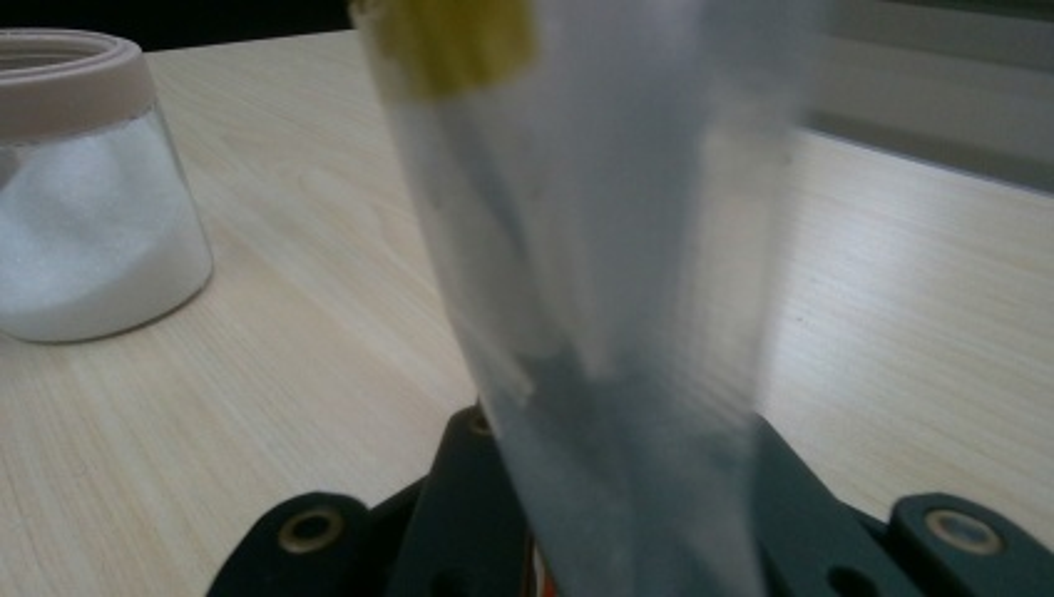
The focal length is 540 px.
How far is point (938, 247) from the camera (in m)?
0.29
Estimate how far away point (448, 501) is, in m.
0.06
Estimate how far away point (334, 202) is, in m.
0.30
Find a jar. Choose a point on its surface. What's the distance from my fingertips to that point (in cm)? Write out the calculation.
Where the fingertips would meet: at (569, 330), depth ~ 11.2 cm
Jar: at (85, 197), depth ~ 17.9 cm
Ahead = object depth - fingertip depth = 17.9 - 11.2 = 6.7 cm
Right of the fingertips ~ -15.6 cm
Down from the fingertips ~ -4.0 cm
Straight-line distance = sqrt(ahead**2 + right**2 + down**2) = sqrt(6.7**2 + (-15.6)**2 + (-4.0)**2) = 17.4 cm
